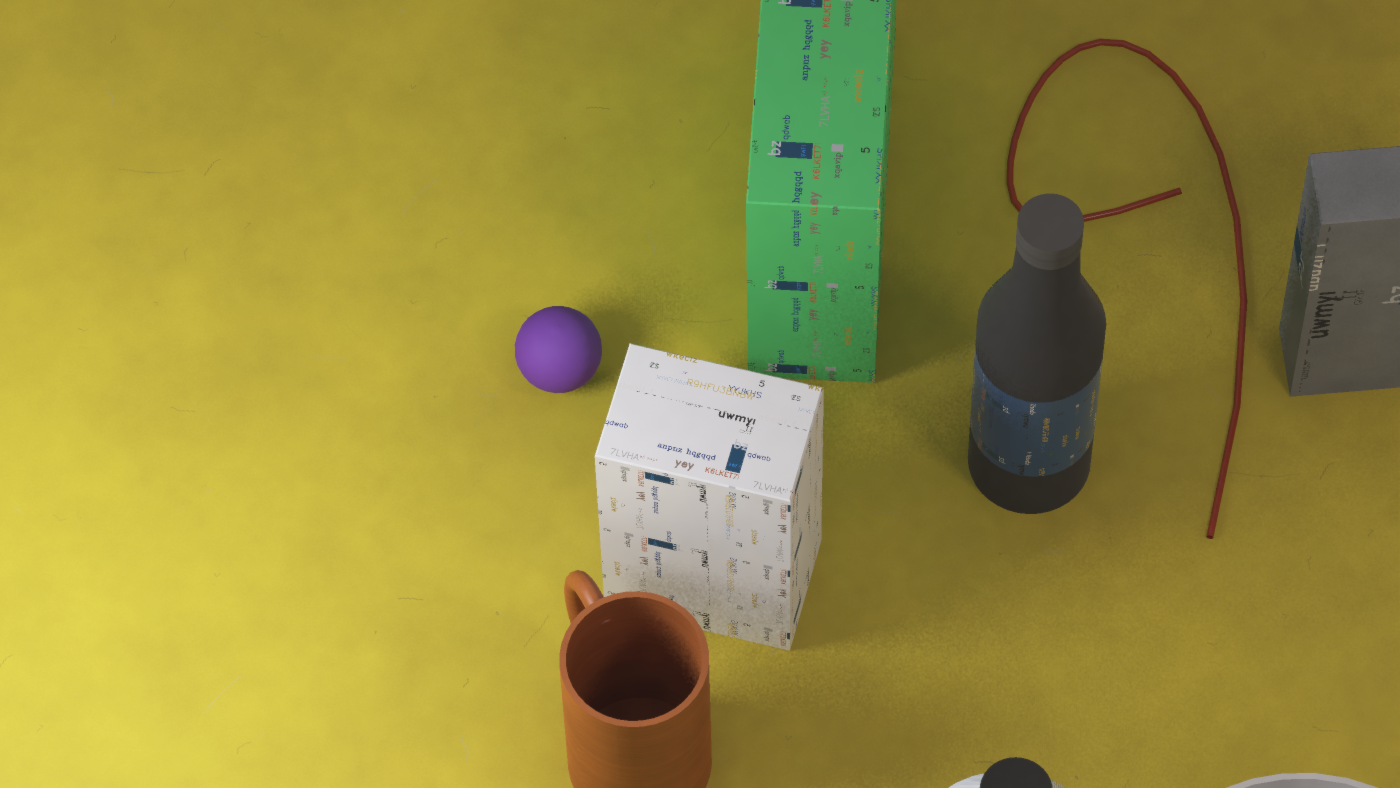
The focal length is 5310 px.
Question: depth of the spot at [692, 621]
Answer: 2.42 m

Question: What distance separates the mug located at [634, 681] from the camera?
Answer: 2.51 m

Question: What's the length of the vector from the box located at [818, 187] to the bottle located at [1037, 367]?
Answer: 0.13 m

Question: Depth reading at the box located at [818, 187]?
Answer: 2.46 m

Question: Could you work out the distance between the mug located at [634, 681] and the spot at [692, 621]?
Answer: 0.10 m

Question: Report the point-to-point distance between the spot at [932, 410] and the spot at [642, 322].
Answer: 0.15 m

